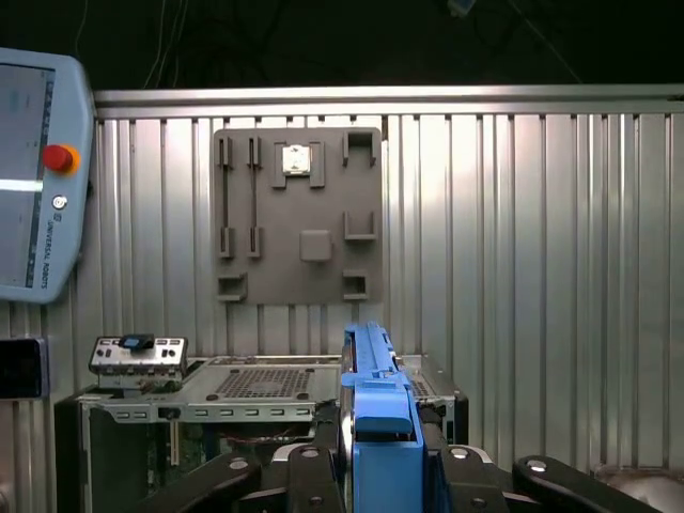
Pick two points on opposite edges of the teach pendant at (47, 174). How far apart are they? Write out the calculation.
Physical size ≈ 29.3 cm
Opposite edges: (47, 53), (47, 302)
Size in the image = 302 - 53 = 249 px
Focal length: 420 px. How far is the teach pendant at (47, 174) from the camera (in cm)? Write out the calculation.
Distance = focal length * physical size / size in the image = 420 * 29.3 / 249 = 49.4 cm
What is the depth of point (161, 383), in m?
0.411
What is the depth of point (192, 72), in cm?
135.4
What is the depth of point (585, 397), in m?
0.534
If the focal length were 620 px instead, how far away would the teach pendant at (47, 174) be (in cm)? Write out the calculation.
Distance = focal length * physical size / size in the image = 620 * 29.3 / 249 = 73.0 cm
